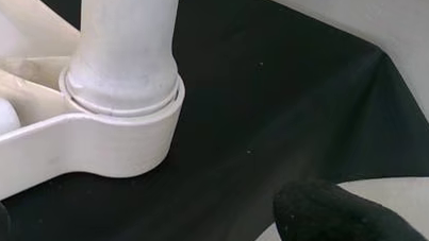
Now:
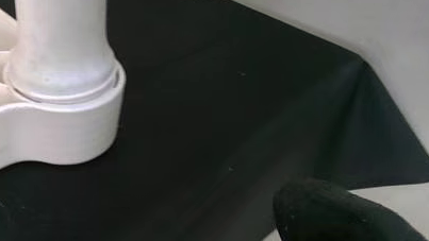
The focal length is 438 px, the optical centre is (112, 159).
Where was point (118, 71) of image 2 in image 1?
[179, 84]
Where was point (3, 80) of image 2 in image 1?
[59, 87]
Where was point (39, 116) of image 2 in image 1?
[96, 127]
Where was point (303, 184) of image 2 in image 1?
on the gripper
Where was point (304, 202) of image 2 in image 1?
on the gripper
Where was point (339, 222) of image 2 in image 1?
on the gripper
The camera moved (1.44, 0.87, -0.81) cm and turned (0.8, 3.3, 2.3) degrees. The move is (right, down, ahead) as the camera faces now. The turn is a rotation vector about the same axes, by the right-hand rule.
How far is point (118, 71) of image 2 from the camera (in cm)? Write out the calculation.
Same point in image 1: (179, 84)
Lens distortion: small
Corrected for the turn = (179, 84) rotated by (-0.8, -3.3, -2.3) degrees = (150, 89)
Disparity in x = 150 - 118 = 32 px
Pixels from centre = 150 - 112 = 38 px
Depth = (focal length × move right - pixels from centre × move ahead) / disparity = (438 × 1.44 - 38 × (-0.81)) / 32 = (630.72 - (-30.78)) / 32 = 661.5 / 32 = 20.7 cm
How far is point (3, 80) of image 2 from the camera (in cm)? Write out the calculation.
Same point in image 1: (59, 87)
Lens distortion: small
Corrected for the turn = (59, 87) rotated by (-0.8, -3.3, -2.3) degrees = (31, 95)
Disparity in x = 31 - 3 = 28 px
Pixels from centre = 31 - 112 = -81 px
Depth = (focal length × move right - pixels from centre × move ahead) / disparity = (438 × 1.44 - (-81) × (-0.81)) / 28 = (630.72 - 65.61) / 28 = 565.11 / 28 = 20.2 cm
